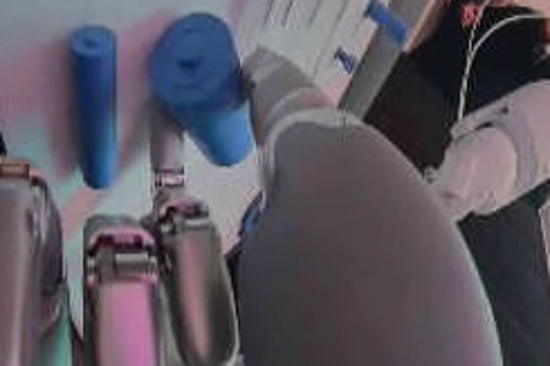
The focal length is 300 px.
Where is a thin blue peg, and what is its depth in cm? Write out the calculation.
Position in the image: (93, 104)
Endpoints: (92, 25), (96, 187)
Size in pixels = √((96 - 92)² + (187 - 25)²) = 162 px
Real size ≈ 4.8 cm
Distance from the camera = focal length × real size / size in pixels = 300 × 4.8 / 162 = 8.9 cm
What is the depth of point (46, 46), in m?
0.077
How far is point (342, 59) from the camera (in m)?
0.253
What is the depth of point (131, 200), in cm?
15.9
